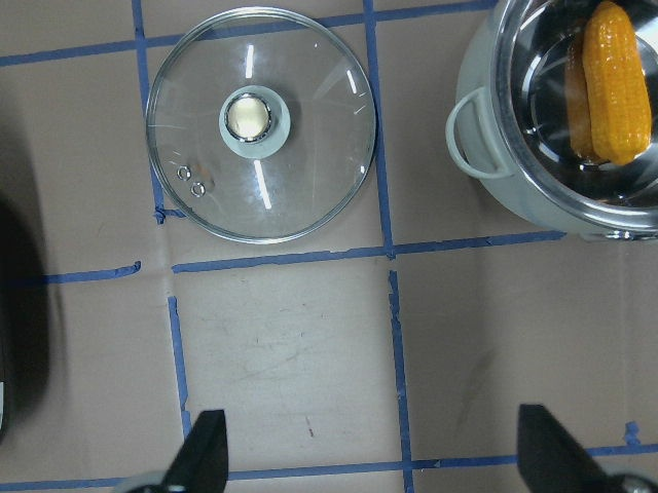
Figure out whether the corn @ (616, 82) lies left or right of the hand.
right
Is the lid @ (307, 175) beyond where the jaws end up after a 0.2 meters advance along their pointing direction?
yep
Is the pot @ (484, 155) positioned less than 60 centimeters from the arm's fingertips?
yep
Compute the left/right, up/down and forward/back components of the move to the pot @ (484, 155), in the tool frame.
11.1 centimeters to the right, then 10.8 centimeters up, then 23.6 centimeters forward
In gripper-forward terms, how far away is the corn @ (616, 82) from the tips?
25.0 centimeters
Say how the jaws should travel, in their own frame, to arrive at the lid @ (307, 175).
3.8 centimeters to the left, then 9.8 centimeters up, then 35.1 centimeters forward
